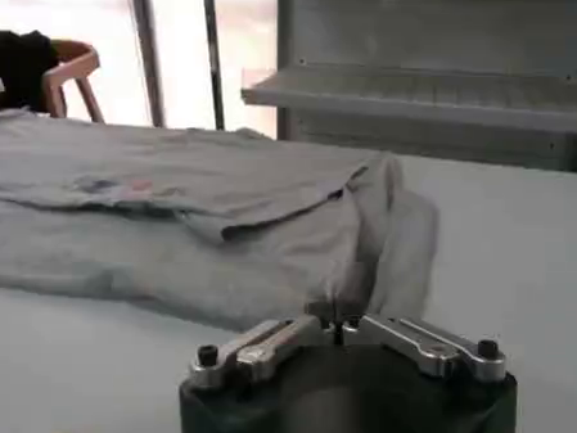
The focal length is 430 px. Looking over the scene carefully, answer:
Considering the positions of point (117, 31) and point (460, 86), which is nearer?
point (460, 86)

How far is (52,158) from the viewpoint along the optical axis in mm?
490

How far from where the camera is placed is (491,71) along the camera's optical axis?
1205mm

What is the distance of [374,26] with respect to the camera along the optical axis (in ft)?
4.113

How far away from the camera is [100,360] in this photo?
223 millimetres

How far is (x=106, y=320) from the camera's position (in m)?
0.250

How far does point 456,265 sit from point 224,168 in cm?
26.2

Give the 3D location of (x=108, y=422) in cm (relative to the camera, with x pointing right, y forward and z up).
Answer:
(-7.8, 19.0, -8.9)

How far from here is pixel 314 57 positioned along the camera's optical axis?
1.355m

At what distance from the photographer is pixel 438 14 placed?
1182 millimetres

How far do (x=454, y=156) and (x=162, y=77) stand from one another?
1.245 m

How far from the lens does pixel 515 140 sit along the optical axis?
123.1 cm

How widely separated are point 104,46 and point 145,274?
1.928 meters

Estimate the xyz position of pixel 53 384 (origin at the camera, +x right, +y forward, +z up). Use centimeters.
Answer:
(-11.1, 21.0, -8.0)

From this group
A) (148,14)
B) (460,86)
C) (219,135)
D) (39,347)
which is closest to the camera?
(39,347)

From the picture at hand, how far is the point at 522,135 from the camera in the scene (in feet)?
3.988

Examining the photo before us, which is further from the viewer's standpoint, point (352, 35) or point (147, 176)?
point (352, 35)

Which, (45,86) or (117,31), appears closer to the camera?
(45,86)

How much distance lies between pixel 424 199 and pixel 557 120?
70.1 centimetres

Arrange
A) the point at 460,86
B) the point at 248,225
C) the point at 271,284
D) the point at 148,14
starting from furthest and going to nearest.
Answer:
1. the point at 148,14
2. the point at 460,86
3. the point at 248,225
4. the point at 271,284

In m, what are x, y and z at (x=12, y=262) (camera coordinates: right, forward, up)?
(-0.189, 0.306, -0.032)

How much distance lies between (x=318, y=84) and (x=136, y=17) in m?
1.037

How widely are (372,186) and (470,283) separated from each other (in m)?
0.157
